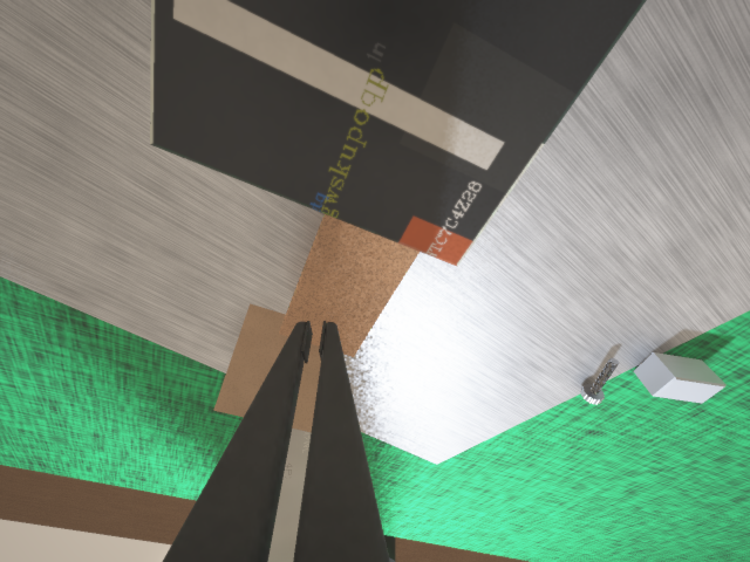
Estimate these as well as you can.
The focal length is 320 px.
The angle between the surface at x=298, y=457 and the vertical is 19°.
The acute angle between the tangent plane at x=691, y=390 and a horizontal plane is 0°.
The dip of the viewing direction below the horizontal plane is 54°.
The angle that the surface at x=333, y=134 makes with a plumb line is 90°.
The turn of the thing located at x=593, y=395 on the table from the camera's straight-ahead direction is 2°.
